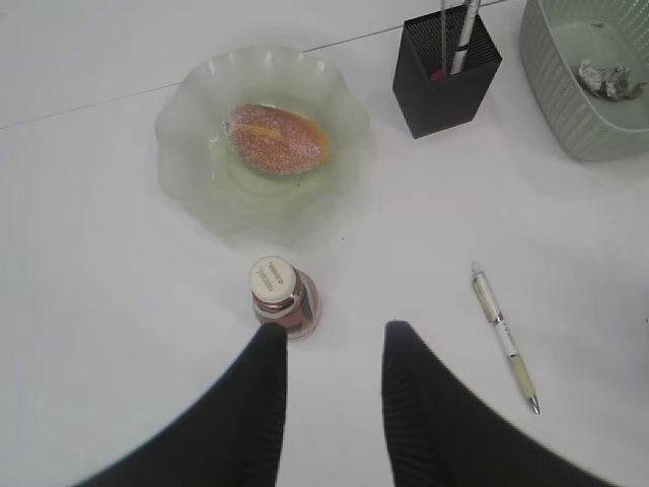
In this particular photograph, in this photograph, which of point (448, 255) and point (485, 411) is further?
point (448, 255)

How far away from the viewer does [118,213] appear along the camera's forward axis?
544 millimetres

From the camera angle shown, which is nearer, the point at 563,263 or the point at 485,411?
the point at 485,411

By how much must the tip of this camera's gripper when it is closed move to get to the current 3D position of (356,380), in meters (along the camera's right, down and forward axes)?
(0.028, 0.116, 0.360)

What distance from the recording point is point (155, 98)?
58.7 centimetres

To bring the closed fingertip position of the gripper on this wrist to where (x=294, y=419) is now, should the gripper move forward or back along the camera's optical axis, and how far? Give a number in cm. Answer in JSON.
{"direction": "forward", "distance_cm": 35.1}

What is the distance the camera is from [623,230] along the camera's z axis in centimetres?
51.9

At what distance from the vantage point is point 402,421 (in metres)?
0.097

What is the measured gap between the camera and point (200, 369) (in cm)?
48.9

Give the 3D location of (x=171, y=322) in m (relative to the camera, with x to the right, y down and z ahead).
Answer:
(-0.154, 0.096, 0.505)

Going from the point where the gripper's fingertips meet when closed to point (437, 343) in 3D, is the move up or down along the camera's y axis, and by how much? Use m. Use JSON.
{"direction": "down", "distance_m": 0.082}

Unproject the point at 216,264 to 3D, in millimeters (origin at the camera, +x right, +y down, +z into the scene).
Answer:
(-113, 39, 522)

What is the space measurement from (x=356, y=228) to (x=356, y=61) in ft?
0.688

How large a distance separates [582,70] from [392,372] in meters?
0.576

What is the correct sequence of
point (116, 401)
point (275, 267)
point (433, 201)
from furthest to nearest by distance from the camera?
1. point (433, 201)
2. point (116, 401)
3. point (275, 267)

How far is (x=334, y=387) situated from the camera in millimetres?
480

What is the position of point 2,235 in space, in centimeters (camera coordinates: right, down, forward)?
(-34.6, 1.0, 54.1)

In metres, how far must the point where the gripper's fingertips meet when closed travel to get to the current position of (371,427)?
0.382

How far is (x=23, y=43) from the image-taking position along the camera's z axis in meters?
0.619

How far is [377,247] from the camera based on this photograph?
1.713 feet

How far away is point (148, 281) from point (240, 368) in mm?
457

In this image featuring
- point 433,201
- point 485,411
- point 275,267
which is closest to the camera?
point 485,411

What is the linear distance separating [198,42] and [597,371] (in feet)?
1.853

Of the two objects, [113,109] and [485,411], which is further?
[113,109]

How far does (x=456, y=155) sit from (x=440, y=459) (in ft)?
1.683

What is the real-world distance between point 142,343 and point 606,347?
452mm

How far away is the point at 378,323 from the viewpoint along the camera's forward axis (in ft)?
1.631
